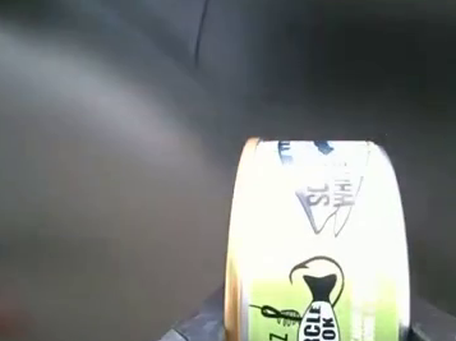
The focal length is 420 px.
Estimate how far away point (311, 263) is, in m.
0.072
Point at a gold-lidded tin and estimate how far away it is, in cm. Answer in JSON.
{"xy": [318, 287], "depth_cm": 7.1}
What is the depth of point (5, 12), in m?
0.434
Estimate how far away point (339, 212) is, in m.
0.076
